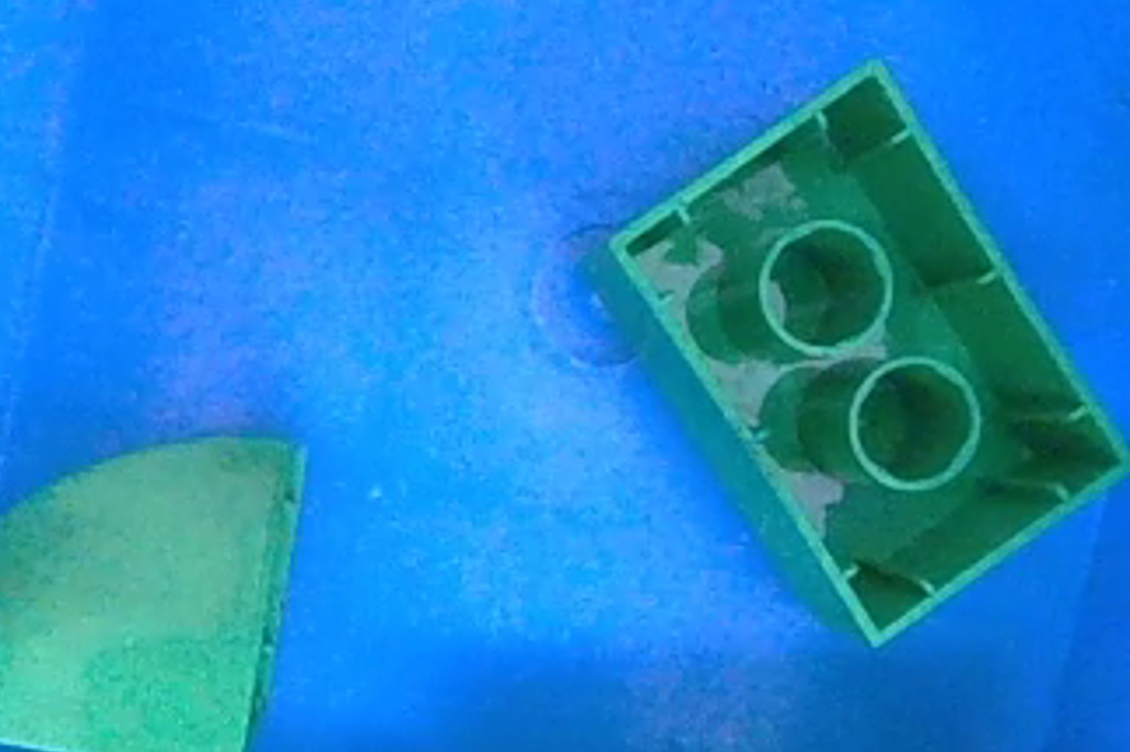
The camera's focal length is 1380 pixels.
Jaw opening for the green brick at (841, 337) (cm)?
Probably around 3.4 centimeters.

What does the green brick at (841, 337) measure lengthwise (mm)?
I'd put the green brick at (841, 337) at 48 millimeters.

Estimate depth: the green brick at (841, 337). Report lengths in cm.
I'd say 13.8 centimeters.

